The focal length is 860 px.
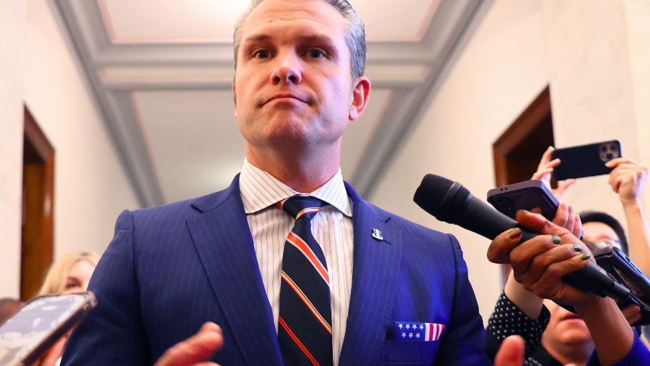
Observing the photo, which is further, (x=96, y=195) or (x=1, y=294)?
(x=96, y=195)

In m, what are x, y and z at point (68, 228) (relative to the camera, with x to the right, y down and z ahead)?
(-2.03, 0.36, 6.75)

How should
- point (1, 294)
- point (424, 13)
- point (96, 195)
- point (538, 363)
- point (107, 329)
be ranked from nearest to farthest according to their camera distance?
point (107, 329) → point (538, 363) → point (1, 294) → point (424, 13) → point (96, 195)

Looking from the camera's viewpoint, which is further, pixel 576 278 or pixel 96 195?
pixel 96 195

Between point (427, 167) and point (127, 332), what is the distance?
282 inches

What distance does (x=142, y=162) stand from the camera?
10.3 metres

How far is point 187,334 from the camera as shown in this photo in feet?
4.70

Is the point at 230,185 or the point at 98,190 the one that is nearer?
the point at 230,185

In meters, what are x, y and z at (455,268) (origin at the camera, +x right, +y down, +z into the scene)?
(0.25, 0.17, 1.68)

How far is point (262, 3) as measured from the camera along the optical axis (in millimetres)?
1790

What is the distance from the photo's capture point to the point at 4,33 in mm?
4699

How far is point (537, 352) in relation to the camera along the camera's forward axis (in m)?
2.36

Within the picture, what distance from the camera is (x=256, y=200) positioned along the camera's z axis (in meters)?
1.65

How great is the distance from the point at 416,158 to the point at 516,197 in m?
7.60

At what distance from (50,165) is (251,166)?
483 cm

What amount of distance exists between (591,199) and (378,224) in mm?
2986

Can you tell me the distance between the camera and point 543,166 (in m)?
2.61

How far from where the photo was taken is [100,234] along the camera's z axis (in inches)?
329

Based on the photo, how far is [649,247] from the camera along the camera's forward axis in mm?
2919

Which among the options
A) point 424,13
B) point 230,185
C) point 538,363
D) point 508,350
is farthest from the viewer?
point 424,13

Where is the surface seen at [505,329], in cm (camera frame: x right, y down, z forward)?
(43, 35, 205)

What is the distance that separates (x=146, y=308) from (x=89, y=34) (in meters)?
5.74

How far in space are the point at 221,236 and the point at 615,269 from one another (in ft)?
2.21
